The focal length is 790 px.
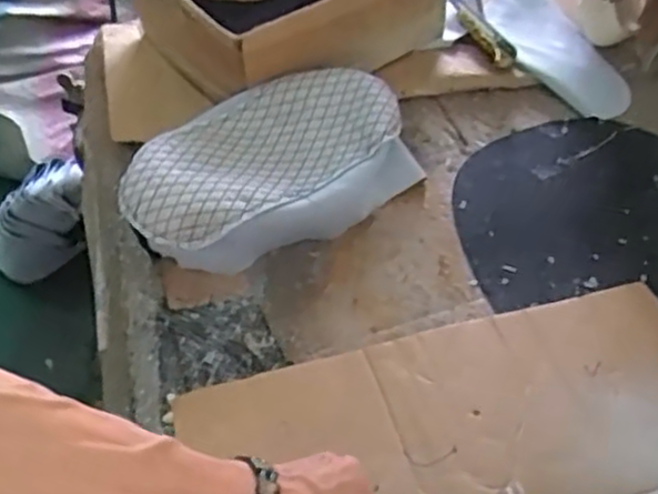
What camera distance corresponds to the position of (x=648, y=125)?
1011 millimetres

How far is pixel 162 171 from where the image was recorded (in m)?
0.79

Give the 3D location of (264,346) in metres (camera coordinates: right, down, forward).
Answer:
(-0.063, 0.097, 0.764)

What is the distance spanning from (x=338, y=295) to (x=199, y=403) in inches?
7.13

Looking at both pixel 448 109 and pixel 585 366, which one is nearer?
pixel 585 366

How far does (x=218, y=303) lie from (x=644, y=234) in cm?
47.2

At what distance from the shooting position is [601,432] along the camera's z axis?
0.71 metres

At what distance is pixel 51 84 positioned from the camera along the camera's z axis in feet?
5.94

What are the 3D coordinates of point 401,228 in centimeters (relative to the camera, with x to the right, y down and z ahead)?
(7.9, -2.1, 86.4)

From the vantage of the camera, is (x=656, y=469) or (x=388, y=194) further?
(x=388, y=194)

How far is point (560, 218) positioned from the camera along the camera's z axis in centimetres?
88.5

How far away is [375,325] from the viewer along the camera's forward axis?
0.79m

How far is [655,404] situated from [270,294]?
379mm

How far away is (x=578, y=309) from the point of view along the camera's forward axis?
0.80 metres

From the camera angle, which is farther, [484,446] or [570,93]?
[570,93]

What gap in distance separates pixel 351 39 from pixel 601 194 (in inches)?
13.45

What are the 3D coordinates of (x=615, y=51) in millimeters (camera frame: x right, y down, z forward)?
(394, -269, 1095)

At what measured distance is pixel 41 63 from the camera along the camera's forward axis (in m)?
1.81

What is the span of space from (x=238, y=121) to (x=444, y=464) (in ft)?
1.42

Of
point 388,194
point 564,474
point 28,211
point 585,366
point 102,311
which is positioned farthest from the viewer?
point 28,211

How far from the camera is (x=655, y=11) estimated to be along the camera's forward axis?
106.4 cm

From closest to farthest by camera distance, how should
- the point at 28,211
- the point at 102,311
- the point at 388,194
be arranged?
the point at 388,194
the point at 102,311
the point at 28,211

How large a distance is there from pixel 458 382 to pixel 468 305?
101 millimetres
